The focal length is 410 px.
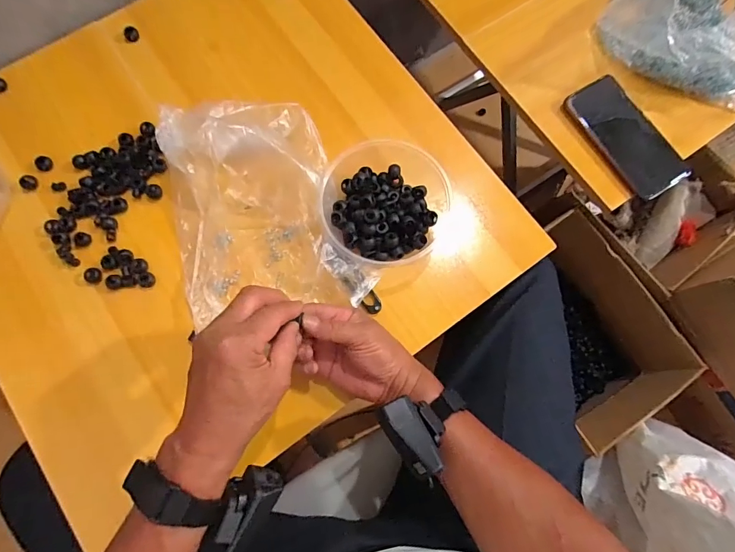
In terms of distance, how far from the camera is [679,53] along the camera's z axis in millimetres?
482

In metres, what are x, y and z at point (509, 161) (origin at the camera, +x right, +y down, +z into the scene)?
(0.308, -0.247, 0.894)

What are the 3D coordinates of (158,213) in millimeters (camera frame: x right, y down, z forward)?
(-250, -74, 493)

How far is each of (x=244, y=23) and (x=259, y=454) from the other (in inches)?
21.27

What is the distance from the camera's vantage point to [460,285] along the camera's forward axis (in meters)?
0.48

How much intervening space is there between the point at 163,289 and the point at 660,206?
36.50 inches

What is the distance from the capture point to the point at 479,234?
1.629ft

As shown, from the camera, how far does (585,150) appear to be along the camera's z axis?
1.699 feet

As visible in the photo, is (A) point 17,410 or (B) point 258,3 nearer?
(A) point 17,410

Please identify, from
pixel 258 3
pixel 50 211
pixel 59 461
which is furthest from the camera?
pixel 258 3

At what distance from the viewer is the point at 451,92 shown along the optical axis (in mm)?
1018

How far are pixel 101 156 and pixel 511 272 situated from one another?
1.664 feet

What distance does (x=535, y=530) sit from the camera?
1.047 feet

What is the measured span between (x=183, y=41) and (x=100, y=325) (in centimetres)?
37.8

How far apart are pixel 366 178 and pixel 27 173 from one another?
0.40m

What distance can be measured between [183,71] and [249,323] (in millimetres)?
398

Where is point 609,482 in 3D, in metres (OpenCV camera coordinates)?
(0.406, 0.345, 0.692)

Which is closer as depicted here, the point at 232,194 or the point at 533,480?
the point at 533,480

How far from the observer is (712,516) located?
454mm

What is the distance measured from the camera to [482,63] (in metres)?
0.54

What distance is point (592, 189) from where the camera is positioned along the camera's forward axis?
50.8cm

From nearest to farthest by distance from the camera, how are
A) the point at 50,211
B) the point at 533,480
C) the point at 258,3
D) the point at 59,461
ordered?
the point at 533,480 → the point at 59,461 → the point at 50,211 → the point at 258,3
